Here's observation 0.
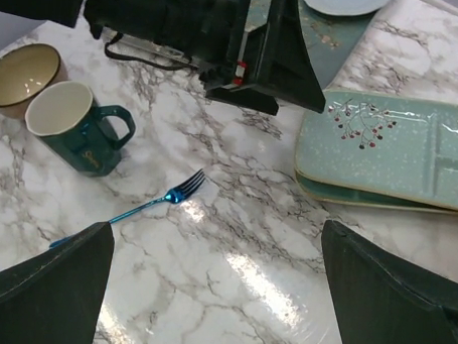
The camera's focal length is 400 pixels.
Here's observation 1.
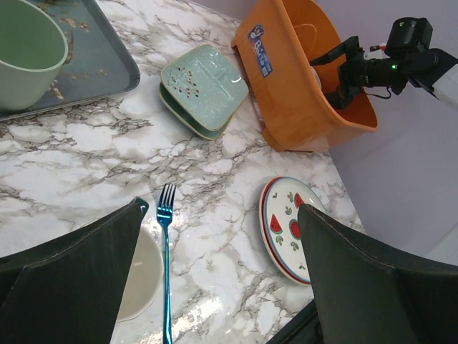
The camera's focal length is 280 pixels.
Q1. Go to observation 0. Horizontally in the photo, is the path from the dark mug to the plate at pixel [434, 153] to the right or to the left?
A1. right

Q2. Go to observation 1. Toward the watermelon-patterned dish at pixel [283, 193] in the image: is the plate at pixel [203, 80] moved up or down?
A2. down

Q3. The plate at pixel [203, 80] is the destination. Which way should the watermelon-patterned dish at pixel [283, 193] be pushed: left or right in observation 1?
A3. left

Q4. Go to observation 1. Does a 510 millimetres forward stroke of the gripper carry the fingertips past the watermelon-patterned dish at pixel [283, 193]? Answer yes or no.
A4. Yes.

